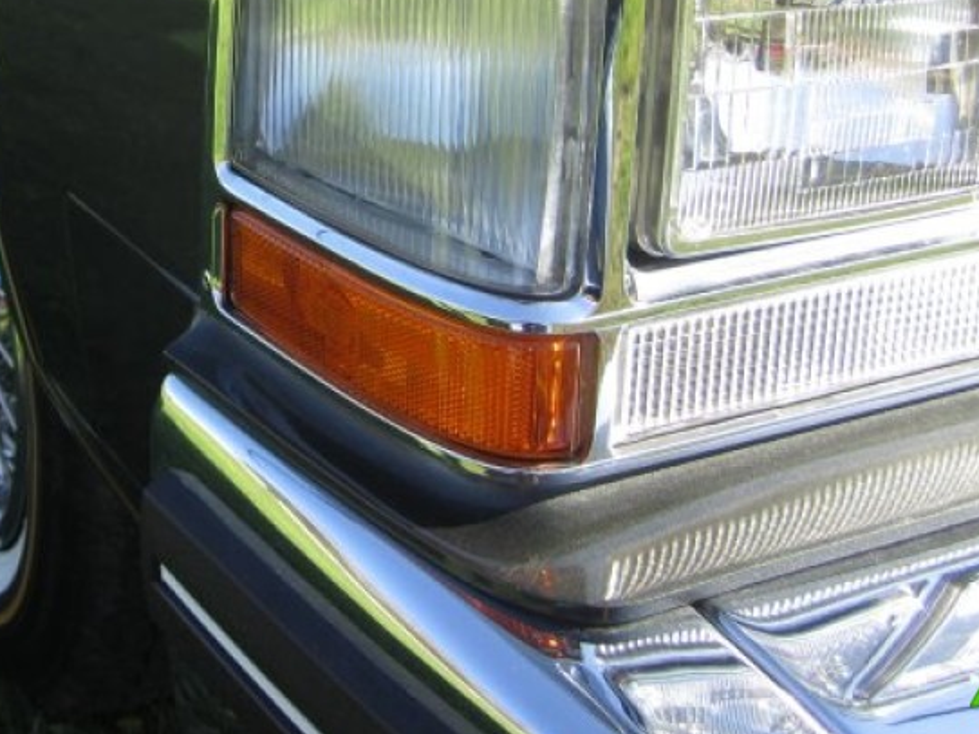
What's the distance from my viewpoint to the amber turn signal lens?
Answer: 1.138 m
